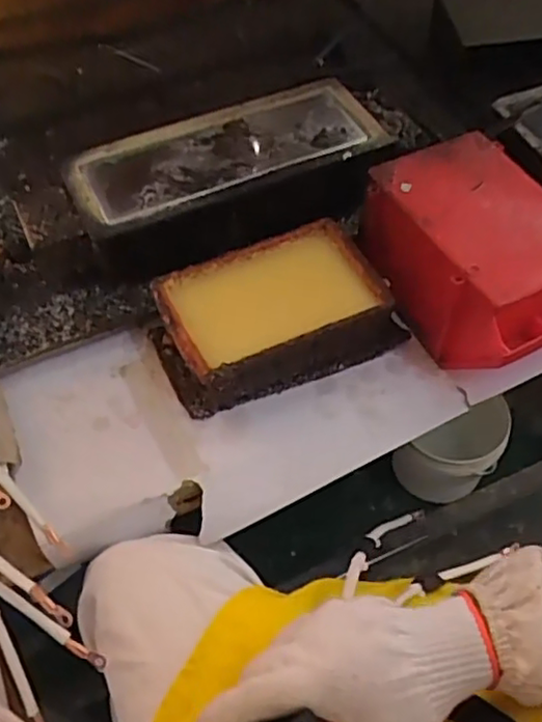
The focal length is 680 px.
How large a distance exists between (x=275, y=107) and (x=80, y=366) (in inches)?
15.23

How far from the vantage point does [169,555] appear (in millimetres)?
555

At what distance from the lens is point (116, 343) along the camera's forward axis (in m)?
0.688

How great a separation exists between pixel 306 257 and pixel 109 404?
24.0 centimetres

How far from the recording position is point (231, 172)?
2.390 feet

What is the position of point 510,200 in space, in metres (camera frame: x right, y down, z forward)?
(0.224, -0.149, 0.643)

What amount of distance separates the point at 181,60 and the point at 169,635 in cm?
91.5

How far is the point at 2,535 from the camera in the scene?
0.596 m

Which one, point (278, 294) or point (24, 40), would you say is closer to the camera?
point (278, 294)

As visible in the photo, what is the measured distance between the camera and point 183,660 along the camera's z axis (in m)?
0.486

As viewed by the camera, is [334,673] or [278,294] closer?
[334,673]

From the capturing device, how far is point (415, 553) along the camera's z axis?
1.375 meters

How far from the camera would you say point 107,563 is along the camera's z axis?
1.828ft

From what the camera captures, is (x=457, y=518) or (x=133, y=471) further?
(x=457, y=518)

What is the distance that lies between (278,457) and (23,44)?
0.840 metres

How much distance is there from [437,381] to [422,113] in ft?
1.785

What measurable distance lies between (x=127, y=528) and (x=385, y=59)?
2.483 feet

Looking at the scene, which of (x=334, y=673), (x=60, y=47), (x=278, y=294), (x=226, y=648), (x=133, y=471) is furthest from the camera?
(x=60, y=47)

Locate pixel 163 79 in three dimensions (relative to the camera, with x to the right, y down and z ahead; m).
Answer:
(-0.164, -0.428, 1.053)

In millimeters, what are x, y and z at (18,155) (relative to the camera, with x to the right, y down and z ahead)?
(-325, -264, 883)

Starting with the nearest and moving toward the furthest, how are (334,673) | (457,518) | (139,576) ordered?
(334,673) → (139,576) → (457,518)

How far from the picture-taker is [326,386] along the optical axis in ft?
2.147

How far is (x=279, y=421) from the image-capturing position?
2.061 feet
